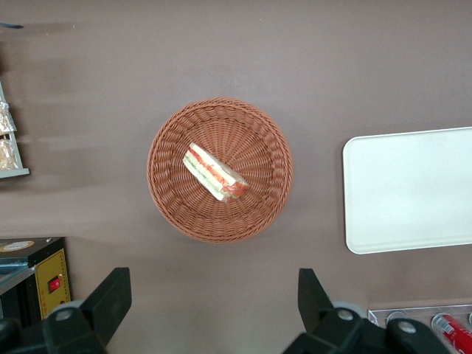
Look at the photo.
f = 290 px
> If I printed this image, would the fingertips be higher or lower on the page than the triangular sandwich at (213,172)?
lower
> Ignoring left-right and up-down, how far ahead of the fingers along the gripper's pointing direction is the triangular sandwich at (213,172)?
around 14.7in
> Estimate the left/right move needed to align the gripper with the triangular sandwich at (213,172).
left 1.2in
